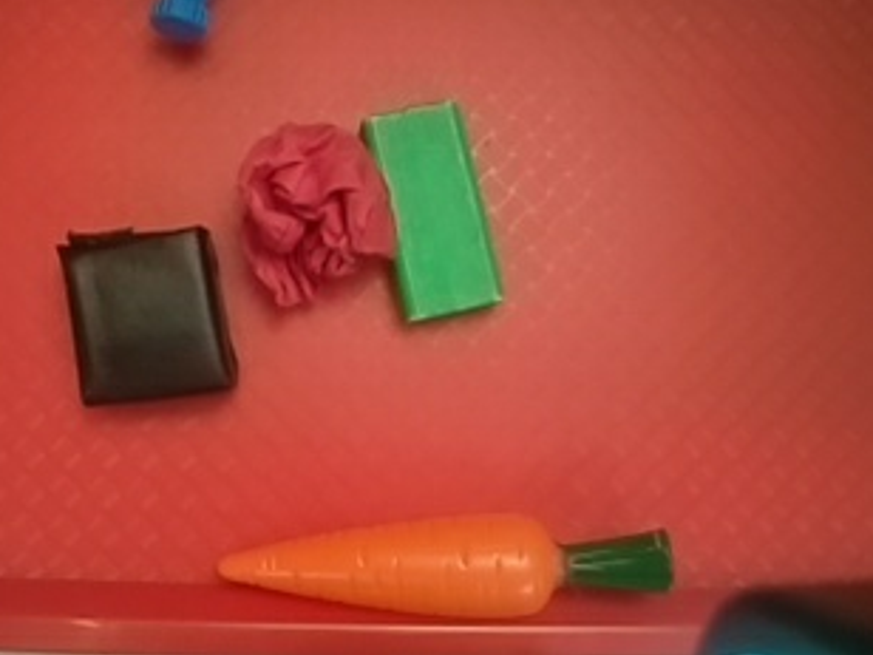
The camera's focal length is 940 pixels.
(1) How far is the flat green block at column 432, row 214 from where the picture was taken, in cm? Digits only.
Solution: 26.9
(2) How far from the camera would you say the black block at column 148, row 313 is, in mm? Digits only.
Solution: 258
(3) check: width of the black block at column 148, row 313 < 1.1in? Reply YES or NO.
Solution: NO
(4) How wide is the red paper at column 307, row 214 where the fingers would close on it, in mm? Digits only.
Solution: 40
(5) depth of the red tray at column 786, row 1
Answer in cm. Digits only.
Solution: 29.2
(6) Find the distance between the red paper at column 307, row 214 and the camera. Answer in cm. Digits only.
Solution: 24.7
